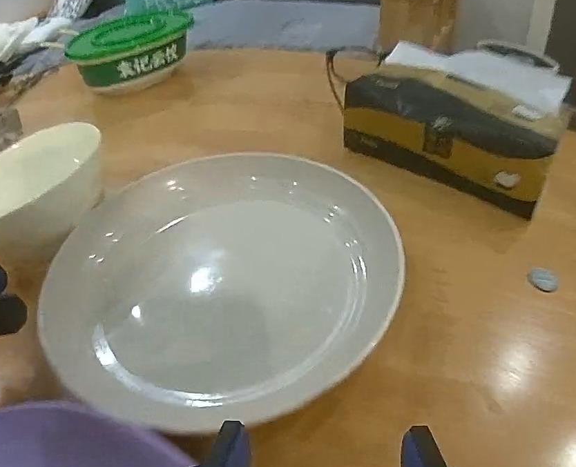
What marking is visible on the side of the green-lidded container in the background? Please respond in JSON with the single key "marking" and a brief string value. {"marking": "white Chinese characters"}
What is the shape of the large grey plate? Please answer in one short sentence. The large grey plate is round.
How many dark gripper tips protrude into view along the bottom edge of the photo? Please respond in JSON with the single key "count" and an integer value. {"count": 2}
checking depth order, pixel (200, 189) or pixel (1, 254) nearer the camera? Pixel (1, 254)
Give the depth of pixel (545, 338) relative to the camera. About 0.200m
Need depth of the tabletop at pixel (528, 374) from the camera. About 0.184m
